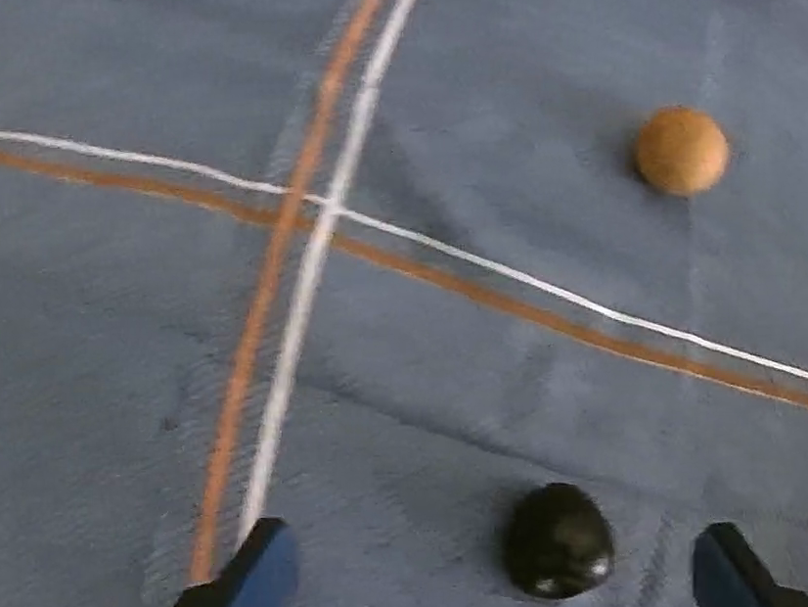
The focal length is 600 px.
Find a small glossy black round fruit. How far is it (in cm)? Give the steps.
Location: (560, 541)
Endpoints: (500, 555), (610, 528)
Size in the image = √((610 − 500)² + (555 − 528)²) = 113 px
True size ≈ 2.6 cm
Distance from the camera = focal length × true size / size in the image = 600 × 2.6 / 113 = 13.8 cm
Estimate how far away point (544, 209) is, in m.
0.163
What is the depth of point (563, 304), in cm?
15.9
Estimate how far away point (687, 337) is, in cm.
16.8
